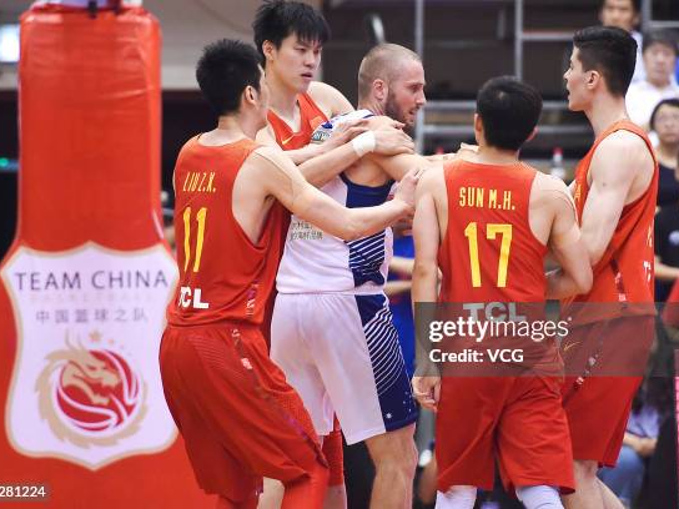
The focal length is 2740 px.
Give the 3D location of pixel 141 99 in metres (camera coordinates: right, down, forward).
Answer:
(-1.10, -0.87, 15.30)

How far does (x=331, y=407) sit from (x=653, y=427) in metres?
4.63

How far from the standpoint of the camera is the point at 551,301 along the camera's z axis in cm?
1233

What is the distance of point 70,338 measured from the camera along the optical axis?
15097 mm

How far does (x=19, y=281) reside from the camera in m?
15.1

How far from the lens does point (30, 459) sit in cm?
1504

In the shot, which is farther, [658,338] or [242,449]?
[658,338]

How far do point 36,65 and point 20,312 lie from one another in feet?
4.50

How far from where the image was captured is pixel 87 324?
49.4 ft

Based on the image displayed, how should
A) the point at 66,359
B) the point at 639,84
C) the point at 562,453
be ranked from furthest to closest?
the point at 639,84 → the point at 66,359 → the point at 562,453

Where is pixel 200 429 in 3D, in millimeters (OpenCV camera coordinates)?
(-587, 739, 11560)

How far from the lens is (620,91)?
40.7ft

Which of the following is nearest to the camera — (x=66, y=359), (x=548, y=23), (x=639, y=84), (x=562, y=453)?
(x=562, y=453)

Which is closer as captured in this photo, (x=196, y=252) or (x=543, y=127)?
(x=196, y=252)

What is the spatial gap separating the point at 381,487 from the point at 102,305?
3235 mm

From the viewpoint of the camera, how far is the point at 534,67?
24.9 meters

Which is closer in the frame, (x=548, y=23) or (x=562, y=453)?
(x=562, y=453)

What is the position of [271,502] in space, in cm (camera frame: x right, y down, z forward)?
(-32, 116, 1282)

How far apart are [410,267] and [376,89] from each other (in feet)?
14.9

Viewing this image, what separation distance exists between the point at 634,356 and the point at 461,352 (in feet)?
3.78

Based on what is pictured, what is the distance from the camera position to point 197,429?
37.9ft

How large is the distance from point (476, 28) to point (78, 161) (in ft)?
34.8

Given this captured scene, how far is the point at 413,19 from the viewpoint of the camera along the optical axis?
83.2 ft
